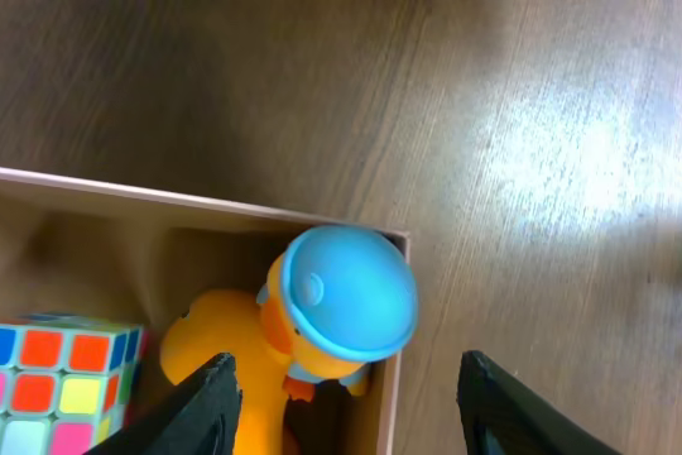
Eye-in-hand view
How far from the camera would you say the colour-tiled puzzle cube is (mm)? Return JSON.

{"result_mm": 179}

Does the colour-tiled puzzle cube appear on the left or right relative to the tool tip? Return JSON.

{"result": "left"}

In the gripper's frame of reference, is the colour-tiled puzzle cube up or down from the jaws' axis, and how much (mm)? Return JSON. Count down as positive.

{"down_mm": 66}

